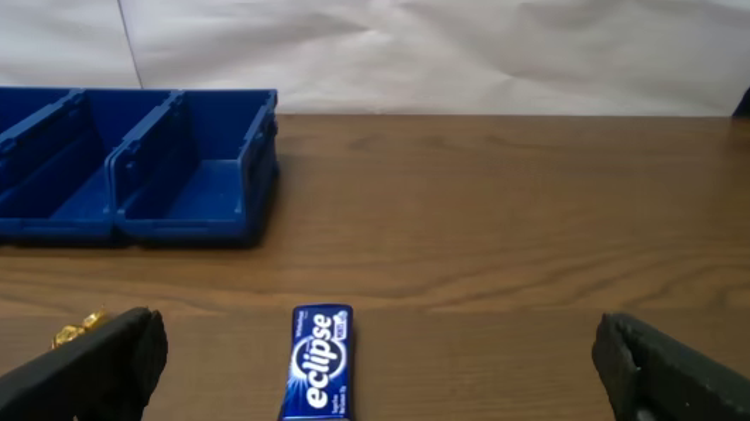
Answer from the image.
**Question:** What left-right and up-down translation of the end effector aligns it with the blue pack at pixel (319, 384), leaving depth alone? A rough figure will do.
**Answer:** That's 4 cm to the left and 15 cm down.

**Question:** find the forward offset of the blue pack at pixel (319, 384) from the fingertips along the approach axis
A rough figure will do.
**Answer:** Looks like 9 cm.

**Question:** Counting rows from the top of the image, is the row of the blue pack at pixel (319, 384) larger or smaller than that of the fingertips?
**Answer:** The row number is larger for the blue pack at pixel (319, 384).

